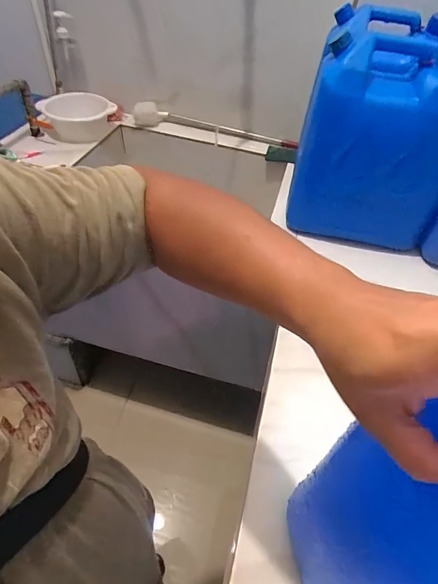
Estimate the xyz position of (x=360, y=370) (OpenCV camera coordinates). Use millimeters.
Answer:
(74, 41, 191)

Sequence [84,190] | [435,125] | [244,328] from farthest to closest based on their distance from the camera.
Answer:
[244,328] > [435,125] > [84,190]

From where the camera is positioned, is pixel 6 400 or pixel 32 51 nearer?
pixel 6 400

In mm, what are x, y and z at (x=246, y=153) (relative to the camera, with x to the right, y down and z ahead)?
(91, -453, 1199)

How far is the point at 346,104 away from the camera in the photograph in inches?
28.84

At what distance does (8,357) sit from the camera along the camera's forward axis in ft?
0.814

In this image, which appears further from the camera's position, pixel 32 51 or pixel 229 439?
pixel 229 439

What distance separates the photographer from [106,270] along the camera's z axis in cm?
31.0

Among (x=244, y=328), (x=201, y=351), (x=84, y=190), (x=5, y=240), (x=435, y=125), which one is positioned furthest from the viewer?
(x=201, y=351)

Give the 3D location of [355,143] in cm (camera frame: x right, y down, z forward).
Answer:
(27.7, -30.0, 73.9)

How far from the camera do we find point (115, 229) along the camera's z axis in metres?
0.302

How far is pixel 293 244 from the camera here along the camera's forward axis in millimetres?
276

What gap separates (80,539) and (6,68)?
145.9 centimetres

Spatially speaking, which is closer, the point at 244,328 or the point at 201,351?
the point at 244,328

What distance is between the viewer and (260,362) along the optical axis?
1058 millimetres

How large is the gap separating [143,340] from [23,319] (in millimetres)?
887

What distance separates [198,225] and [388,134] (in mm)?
581

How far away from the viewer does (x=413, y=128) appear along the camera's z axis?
69.6cm

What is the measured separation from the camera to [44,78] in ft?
4.047

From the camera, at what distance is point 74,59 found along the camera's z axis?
3.948 ft

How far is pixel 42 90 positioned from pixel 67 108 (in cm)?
12.8

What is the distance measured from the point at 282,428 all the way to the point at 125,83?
124.9 cm

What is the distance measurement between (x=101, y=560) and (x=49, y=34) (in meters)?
1.343
